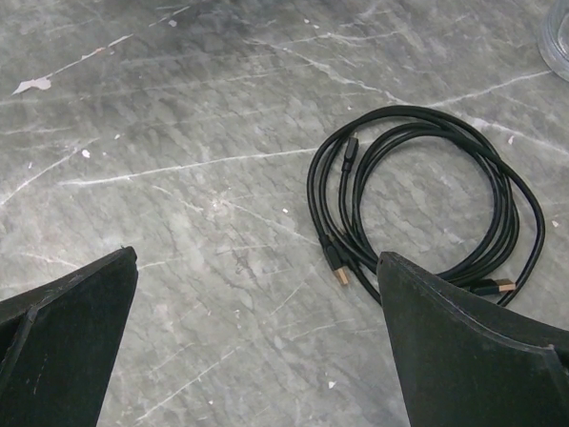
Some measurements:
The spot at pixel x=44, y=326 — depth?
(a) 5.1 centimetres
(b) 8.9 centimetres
b
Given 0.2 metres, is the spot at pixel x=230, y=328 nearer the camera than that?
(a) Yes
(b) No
b
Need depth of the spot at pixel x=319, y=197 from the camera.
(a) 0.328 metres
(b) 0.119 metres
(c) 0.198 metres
a
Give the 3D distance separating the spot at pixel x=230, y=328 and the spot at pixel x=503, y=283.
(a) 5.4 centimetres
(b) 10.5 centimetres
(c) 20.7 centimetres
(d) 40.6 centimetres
c
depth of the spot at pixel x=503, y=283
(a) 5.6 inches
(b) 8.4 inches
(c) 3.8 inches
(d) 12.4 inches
d
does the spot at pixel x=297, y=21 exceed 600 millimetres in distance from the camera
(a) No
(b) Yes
a
